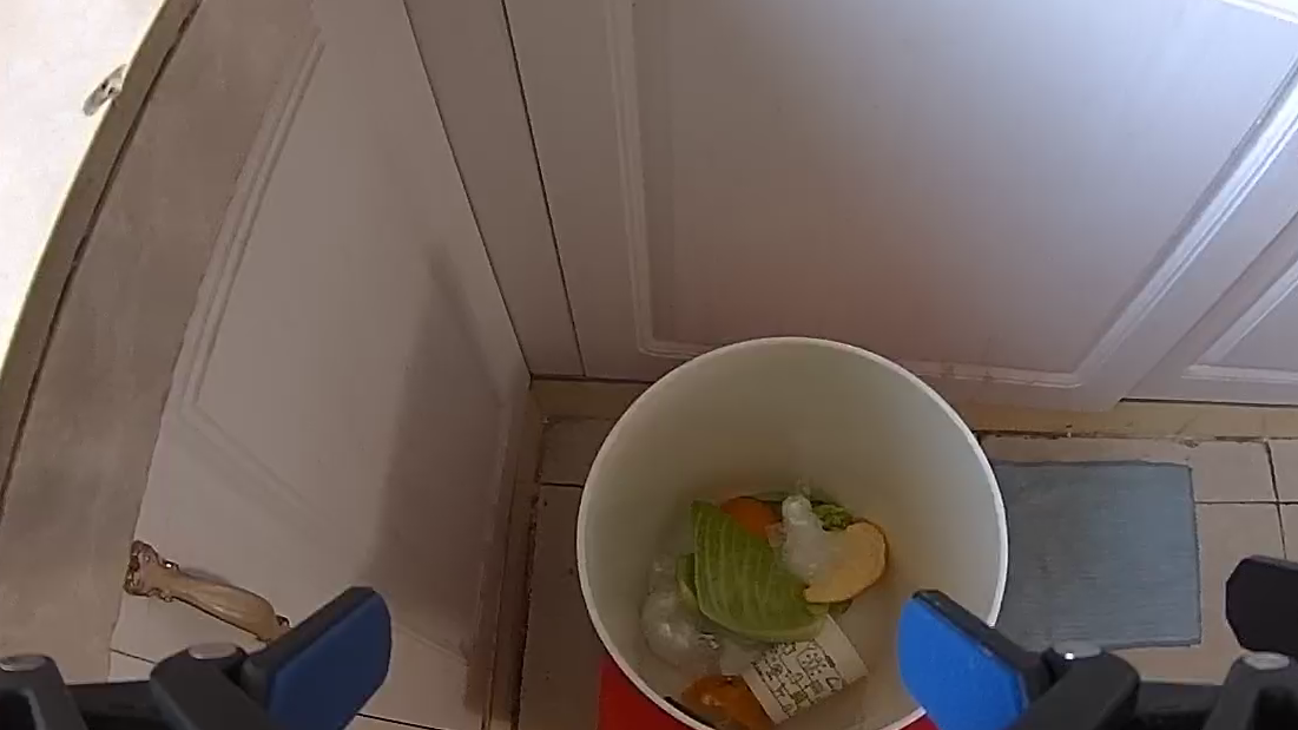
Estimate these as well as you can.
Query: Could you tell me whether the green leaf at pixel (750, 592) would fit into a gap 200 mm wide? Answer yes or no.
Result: yes
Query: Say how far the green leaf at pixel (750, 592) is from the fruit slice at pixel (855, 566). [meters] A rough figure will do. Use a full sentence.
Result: The green leaf at pixel (750, 592) and the fruit slice at pixel (855, 566) are 0.09 m apart.
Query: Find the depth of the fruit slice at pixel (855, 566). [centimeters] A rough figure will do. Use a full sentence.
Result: The range from the camera to the fruit slice at pixel (855, 566) is 67 cm.
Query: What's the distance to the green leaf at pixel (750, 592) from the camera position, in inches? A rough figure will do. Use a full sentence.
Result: Seen from the camera, the green leaf at pixel (750, 592) lies at a depth of 26 in.
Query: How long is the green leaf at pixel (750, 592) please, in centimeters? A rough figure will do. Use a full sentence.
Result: The longest measurement of the green leaf at pixel (750, 592) is around 11 cm.
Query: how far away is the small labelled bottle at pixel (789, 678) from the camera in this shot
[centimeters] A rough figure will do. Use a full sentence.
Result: Along the camera's viewing axis, the small labelled bottle at pixel (789, 678) is 64 cm out.
